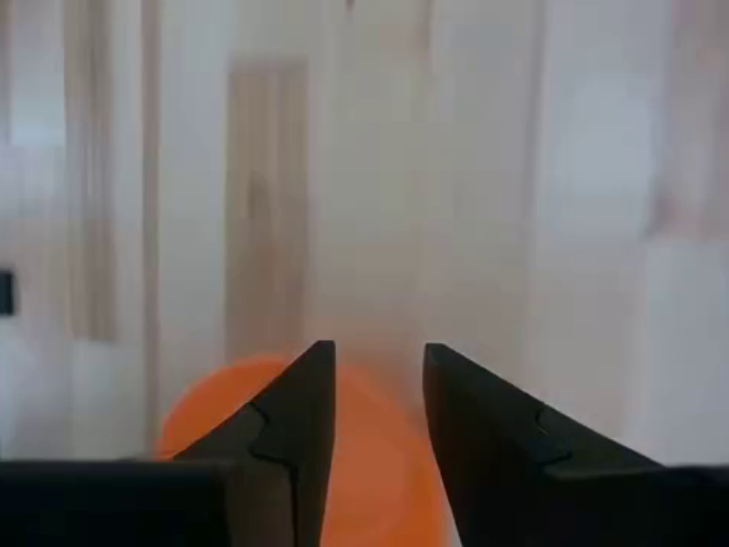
Question: closer to camera: pixel (107, 336) or pixel (596, 407)?
Answer: Pixel (596, 407)

Question: Estimate the distance from the camera to pixel (459, 441). I need it in cm. Say it as you would aloud.
Answer: Eight centimetres

Question: Report the depth value at pixel (609, 365). I need it in cm. Say it as you would aloud.
Answer: Twenty centimetres

Question: Check which of pixel (652, 207) and pixel (120, 281) is farther from the camera.
Answer: Pixel (120, 281)

Question: How far off is pixel (596, 407) from pixel (107, 336) (cm)? Say it as you would aloud.
Answer: Twenty-three centimetres

Question: What's the length of the vector from pixel (146, 233) to pixel (120, 281) (cm)? Say it as you would aloud.
Answer: Three centimetres

Question: What's the range from the camera to pixel (146, 233) (cm)? Say it as you would aloud.
Answer: Twenty-four centimetres

